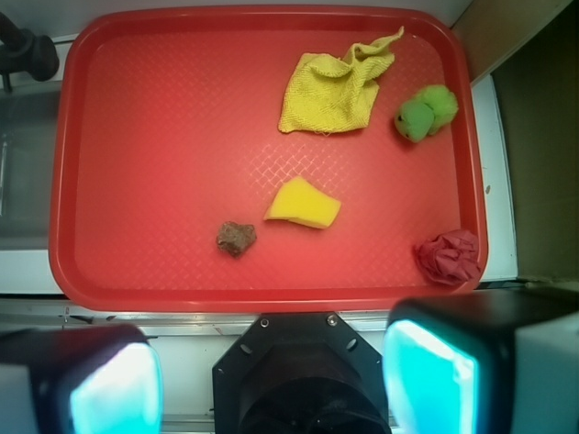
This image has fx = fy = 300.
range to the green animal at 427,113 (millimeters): 280
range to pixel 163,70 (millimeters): 297
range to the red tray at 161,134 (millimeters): 290
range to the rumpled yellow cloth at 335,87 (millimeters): 289
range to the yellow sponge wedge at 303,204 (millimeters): 266
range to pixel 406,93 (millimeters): 315
